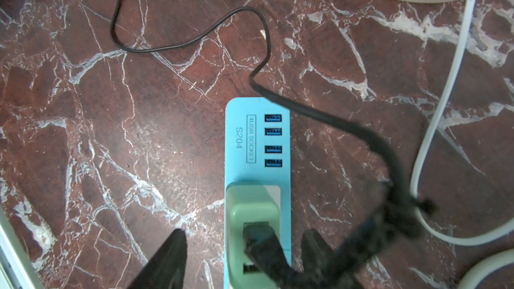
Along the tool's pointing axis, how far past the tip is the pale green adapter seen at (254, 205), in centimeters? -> 1.8 cm
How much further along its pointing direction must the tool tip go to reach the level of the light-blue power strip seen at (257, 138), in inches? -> 2.8 in
